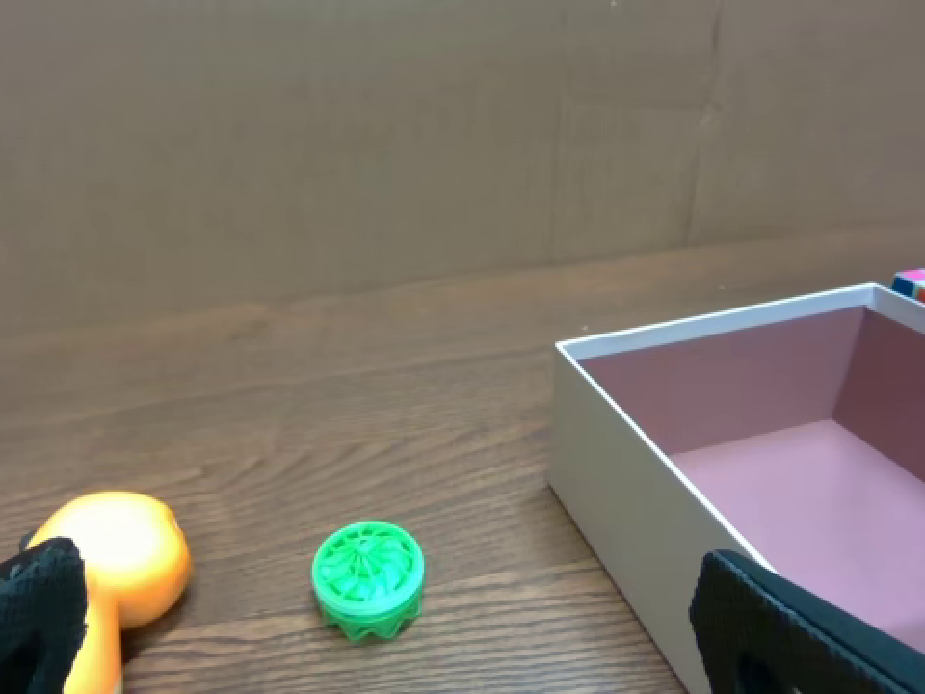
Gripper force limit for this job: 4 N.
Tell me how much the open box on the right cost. I can't tell the box's price from a photo.
Move the jaws to point at the green cap at pixel <369, 581>: how far each way (inches)? 0.4 inches to the left, 5.5 inches down
how much further forward from the jaw tips to the green cap at pixel <369, 581>
Report lengths in inches. 5.1 inches
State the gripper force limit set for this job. 4 N
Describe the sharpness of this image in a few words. Slightly soft and blurry.
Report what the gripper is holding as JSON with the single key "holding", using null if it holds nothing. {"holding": null}
